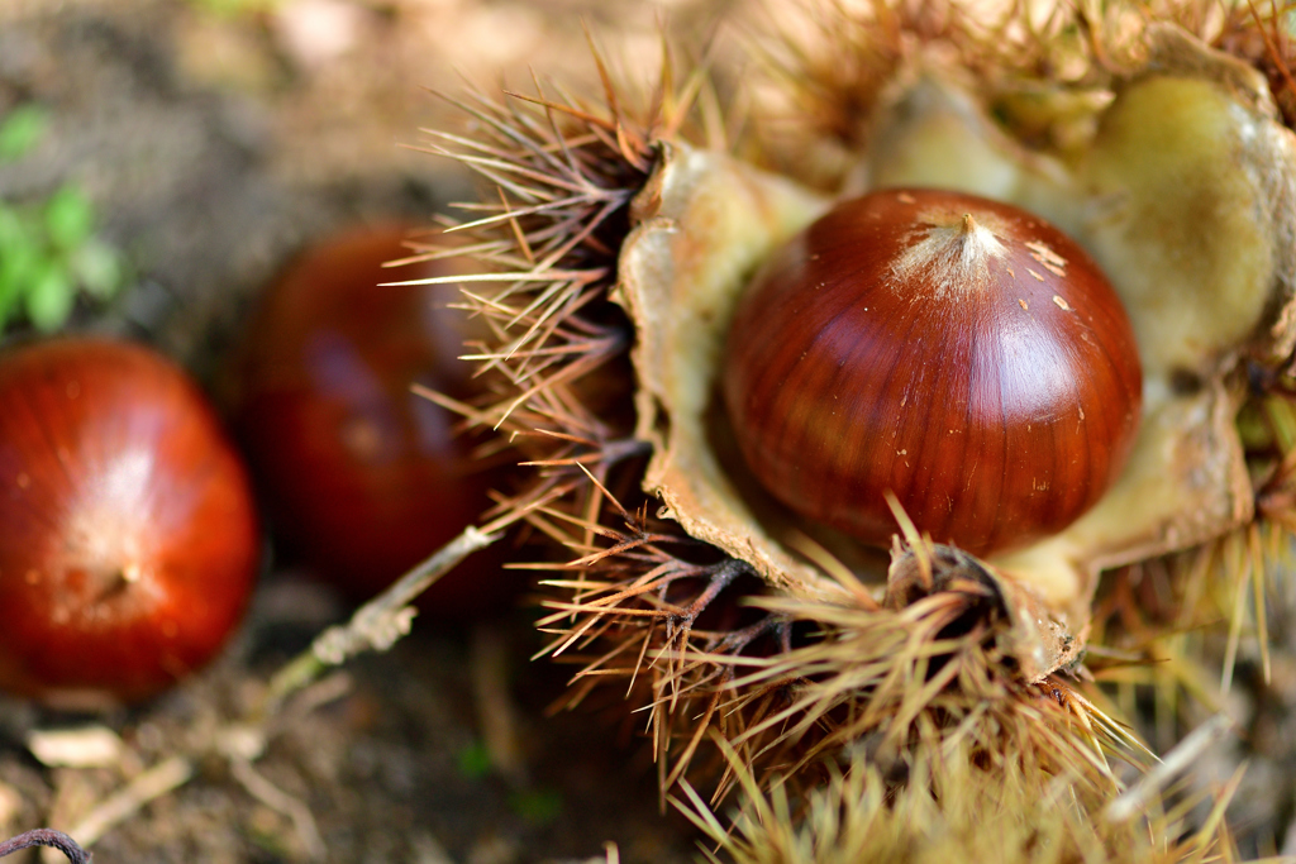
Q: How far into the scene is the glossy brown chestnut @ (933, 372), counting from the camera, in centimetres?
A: About 8.8 cm
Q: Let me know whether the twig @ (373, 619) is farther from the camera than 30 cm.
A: No
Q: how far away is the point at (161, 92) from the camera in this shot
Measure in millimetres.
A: About 137 mm
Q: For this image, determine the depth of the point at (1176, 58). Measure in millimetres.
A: About 98 mm
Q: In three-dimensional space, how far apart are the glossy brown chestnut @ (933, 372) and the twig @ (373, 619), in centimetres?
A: About 4.8 cm
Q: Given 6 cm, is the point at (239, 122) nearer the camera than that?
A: No
